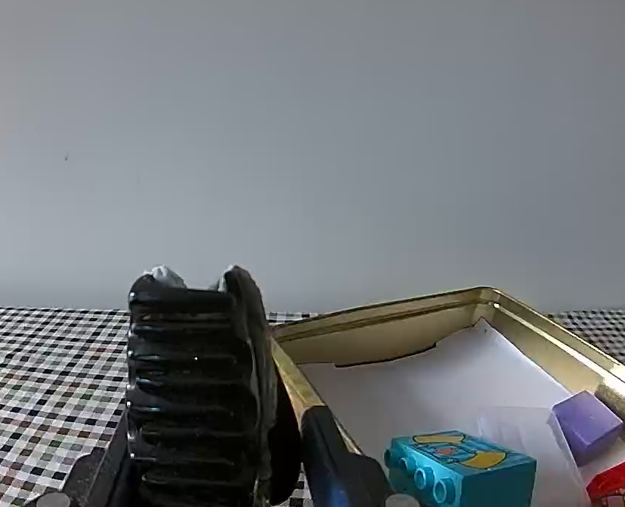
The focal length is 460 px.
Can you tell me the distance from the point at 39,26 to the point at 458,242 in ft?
1.375

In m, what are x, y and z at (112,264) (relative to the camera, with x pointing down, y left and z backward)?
(0.008, 0.179, -0.381)

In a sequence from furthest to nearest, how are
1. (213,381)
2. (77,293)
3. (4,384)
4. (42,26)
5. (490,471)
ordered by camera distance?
(77,293), (42,26), (4,384), (490,471), (213,381)

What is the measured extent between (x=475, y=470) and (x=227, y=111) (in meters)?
0.309

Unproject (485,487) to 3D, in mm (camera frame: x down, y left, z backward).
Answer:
(79, -65, -137)

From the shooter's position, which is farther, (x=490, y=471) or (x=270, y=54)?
(x=270, y=54)

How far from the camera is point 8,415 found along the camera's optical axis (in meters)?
0.222

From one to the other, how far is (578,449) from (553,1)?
37.0 centimetres

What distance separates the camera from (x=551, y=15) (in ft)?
1.109

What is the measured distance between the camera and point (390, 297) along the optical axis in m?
0.410

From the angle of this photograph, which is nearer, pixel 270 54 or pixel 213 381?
pixel 213 381

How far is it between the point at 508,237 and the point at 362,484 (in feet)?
1.217

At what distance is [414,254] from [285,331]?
0.177 metres

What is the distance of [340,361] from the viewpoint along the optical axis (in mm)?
294

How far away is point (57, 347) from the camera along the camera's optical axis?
1.004ft

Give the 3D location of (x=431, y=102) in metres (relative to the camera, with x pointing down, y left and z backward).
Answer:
(-0.127, -0.103, -0.360)

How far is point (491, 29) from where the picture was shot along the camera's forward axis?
34.2 centimetres

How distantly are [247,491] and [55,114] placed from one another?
14.57 inches

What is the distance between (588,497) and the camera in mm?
167

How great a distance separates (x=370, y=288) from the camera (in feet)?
1.332

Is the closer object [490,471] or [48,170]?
[490,471]

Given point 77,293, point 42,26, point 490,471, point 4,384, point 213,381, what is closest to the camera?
point 213,381

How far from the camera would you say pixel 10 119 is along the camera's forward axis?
33.1 centimetres
